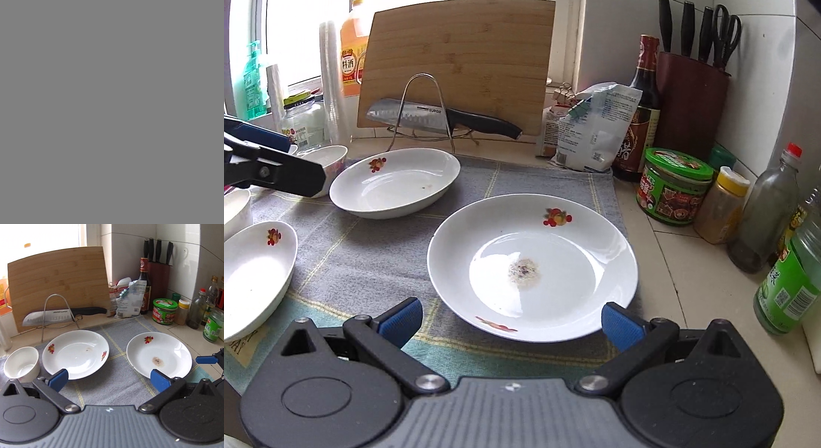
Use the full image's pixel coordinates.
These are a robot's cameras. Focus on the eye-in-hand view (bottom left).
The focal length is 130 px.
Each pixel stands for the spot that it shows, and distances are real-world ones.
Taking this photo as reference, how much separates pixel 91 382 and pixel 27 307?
30.8cm

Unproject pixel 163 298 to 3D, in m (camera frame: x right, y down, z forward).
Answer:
(0.218, -0.162, 0.508)

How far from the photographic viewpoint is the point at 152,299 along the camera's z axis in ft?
1.751

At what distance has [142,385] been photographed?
0.273 metres

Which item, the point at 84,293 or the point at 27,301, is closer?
the point at 27,301

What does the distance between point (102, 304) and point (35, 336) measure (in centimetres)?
27.8

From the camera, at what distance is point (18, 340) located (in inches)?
15.89

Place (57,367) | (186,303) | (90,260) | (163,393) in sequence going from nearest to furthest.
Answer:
(163,393)
(57,367)
(90,260)
(186,303)

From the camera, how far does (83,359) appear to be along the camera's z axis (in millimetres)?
338

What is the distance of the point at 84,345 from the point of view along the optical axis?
375 millimetres

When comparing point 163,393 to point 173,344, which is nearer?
point 163,393

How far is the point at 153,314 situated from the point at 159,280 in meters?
0.157

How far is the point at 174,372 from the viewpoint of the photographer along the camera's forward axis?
279mm

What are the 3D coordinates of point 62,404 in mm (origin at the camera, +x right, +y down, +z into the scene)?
(-27, 38, 60)

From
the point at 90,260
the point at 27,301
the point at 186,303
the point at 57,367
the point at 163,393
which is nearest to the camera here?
the point at 163,393

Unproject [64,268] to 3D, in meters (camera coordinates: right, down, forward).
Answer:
(-0.155, -0.227, 0.365)

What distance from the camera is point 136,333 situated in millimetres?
429

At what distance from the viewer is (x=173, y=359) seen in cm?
31.4

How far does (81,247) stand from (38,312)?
26.7cm

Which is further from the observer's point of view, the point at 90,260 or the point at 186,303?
the point at 186,303

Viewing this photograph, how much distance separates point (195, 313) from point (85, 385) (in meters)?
0.471

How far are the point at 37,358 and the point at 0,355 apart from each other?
235 millimetres

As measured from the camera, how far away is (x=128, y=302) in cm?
48.4
